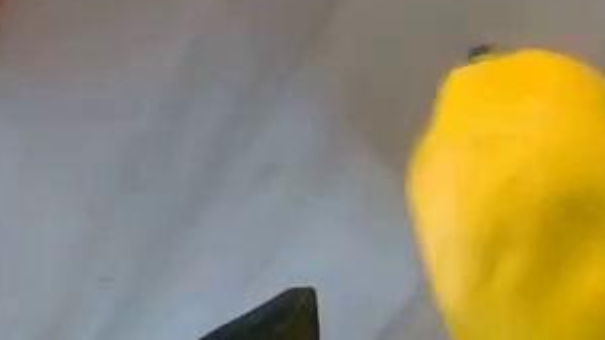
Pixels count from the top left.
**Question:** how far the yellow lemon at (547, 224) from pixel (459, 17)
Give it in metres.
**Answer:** 0.058 m.

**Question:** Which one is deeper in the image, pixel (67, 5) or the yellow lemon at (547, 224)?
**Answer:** Pixel (67, 5).

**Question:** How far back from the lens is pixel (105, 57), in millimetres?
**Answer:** 167 mm.

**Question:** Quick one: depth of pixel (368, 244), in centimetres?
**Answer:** 15.8 cm.

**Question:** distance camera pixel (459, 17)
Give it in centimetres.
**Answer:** 14.0 cm.

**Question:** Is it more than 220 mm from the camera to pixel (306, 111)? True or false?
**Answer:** False.

